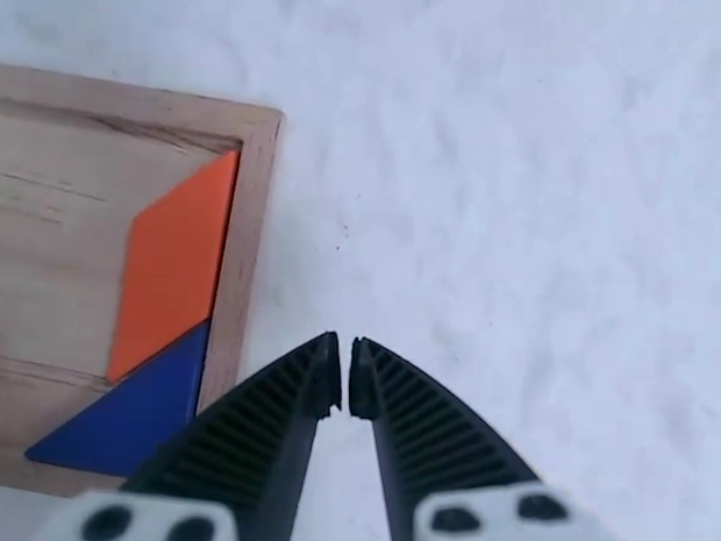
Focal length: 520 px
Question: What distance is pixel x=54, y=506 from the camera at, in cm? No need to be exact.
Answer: 16

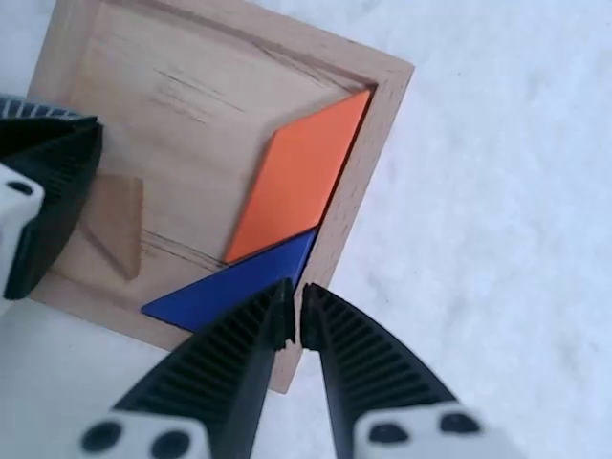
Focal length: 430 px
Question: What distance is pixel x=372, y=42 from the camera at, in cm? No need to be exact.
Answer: 15

